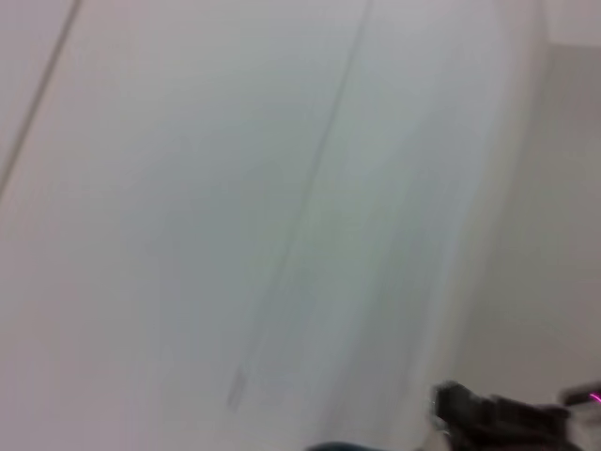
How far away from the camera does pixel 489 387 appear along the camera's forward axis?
1430 mm

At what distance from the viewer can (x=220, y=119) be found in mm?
540

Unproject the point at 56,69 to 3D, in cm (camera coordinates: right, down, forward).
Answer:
(-16.2, -10.8, 39.3)

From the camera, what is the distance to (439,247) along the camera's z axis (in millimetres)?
1208

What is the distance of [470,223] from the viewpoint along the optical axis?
52.43 inches

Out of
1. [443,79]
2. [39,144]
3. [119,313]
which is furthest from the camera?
[443,79]

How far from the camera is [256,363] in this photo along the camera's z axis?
0.71 meters

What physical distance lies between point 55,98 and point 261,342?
40.3 cm

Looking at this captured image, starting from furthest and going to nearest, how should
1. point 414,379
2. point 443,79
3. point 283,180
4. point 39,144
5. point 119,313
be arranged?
1. point 414,379
2. point 443,79
3. point 283,180
4. point 119,313
5. point 39,144

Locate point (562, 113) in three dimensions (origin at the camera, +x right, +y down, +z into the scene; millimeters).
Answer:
(682, -292, 1469)

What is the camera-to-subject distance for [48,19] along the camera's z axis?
38.1 centimetres

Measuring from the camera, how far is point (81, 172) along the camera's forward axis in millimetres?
427

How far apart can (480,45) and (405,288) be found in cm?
47.9

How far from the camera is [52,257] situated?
1.393ft

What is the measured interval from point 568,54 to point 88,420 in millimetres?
1470

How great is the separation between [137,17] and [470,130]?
0.86 m

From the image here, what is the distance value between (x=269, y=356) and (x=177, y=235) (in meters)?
0.27

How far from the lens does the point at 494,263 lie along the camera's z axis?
1475mm

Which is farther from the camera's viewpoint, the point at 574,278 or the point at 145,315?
the point at 574,278

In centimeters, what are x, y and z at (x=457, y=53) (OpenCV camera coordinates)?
(28.2, -30.3, 99.7)

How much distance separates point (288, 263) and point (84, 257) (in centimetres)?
30.8

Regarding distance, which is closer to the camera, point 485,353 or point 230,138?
point 230,138
